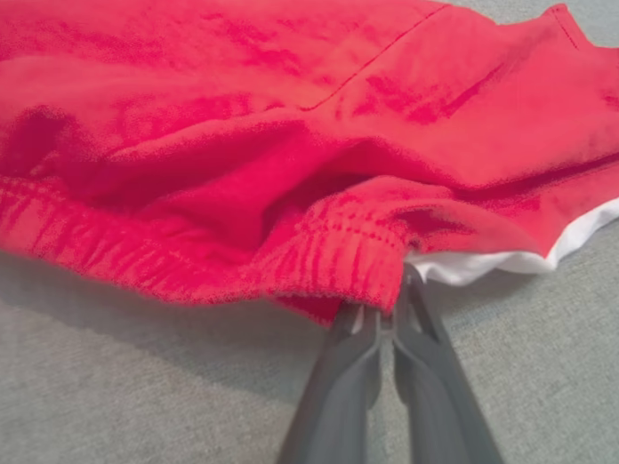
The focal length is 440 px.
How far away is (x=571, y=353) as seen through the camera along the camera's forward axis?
152mm

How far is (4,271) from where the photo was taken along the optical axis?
14.5cm

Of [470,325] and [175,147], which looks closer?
[175,147]

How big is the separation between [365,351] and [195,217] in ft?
0.219

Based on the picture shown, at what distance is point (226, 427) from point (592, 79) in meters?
0.248

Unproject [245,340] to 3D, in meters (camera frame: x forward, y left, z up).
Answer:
(0.141, 0.019, -0.034)

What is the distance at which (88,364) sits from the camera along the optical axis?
13.3cm

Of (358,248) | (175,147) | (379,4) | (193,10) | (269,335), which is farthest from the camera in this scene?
(379,4)

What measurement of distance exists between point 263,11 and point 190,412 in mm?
145

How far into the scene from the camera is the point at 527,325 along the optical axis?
15.5 centimetres

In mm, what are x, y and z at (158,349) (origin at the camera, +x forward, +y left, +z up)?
(137, 43, -35)

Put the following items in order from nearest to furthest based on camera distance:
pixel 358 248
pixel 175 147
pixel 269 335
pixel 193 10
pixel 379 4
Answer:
1. pixel 358 248
2. pixel 175 147
3. pixel 269 335
4. pixel 193 10
5. pixel 379 4

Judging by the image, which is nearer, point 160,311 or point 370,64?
point 160,311

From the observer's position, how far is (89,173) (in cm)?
12.0

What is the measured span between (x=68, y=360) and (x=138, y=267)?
36mm

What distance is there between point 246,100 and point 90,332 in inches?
3.20

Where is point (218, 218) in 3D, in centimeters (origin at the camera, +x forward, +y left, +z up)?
(12.4, 2.4, 0.4)

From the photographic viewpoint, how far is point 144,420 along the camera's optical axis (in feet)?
0.417

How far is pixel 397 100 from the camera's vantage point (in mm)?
169

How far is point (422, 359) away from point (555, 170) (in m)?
0.141

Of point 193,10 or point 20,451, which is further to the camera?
point 193,10

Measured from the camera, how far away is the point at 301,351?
5.55 inches

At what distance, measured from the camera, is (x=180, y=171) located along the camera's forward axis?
4.75 inches
